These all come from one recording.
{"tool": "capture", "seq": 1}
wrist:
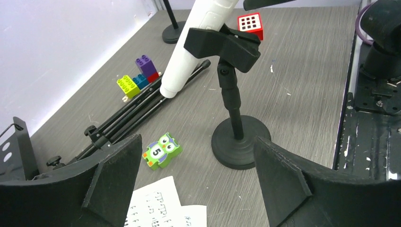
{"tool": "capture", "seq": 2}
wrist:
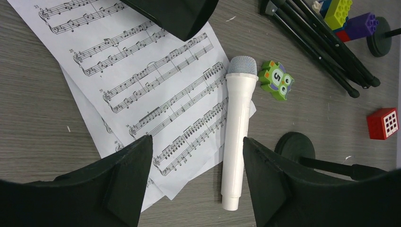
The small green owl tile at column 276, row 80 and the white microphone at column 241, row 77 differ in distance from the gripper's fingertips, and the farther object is the small green owl tile.
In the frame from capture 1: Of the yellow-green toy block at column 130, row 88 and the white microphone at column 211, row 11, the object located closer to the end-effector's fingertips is the white microphone.
